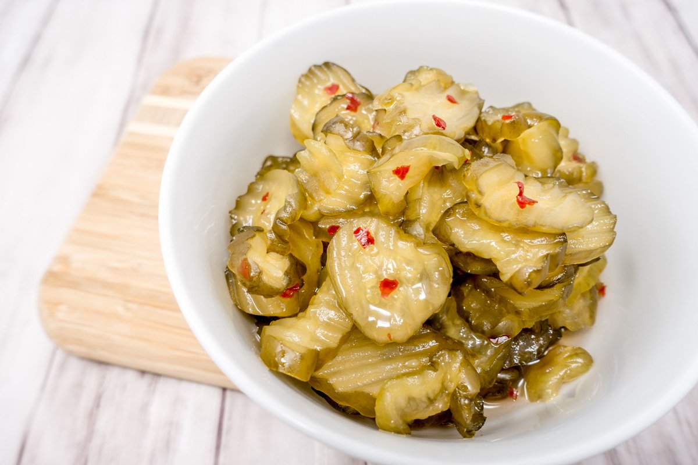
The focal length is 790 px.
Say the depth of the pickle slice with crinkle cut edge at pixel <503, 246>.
8.2 inches
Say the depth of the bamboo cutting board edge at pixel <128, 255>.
12.5 inches
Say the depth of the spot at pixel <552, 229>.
8.2 inches
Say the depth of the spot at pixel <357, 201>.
8.8 inches
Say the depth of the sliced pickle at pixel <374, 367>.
8.5 inches
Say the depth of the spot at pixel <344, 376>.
8.5 inches
